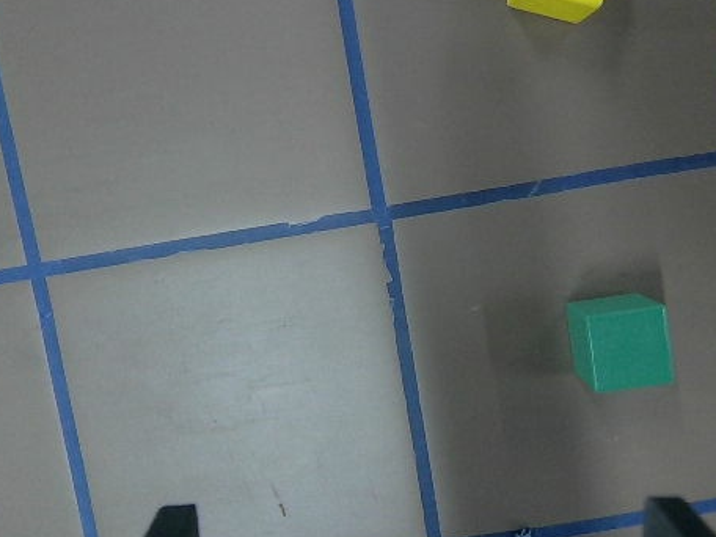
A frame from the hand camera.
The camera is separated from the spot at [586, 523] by 51.0 centimeters.
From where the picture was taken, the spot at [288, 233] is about 49.0 centimeters away.
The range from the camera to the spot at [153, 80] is 47.9 centimeters.
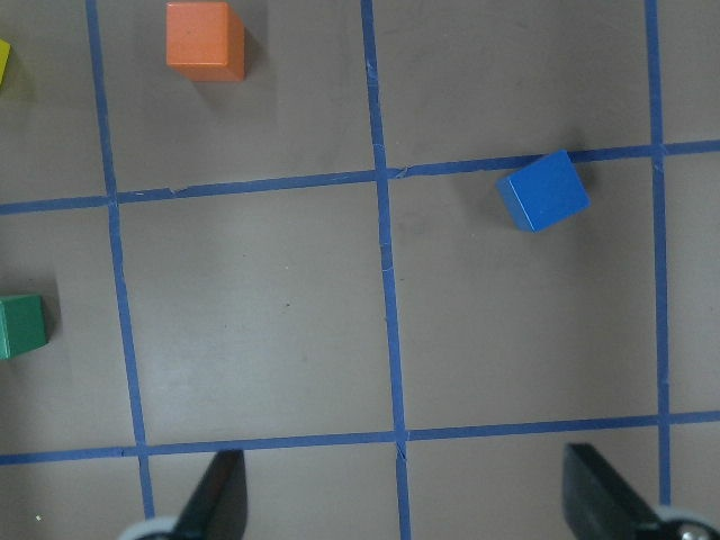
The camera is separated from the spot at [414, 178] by 45.8 centimeters.
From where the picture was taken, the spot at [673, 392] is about 46.5 centimeters away.
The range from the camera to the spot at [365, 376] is 47.8 centimeters.
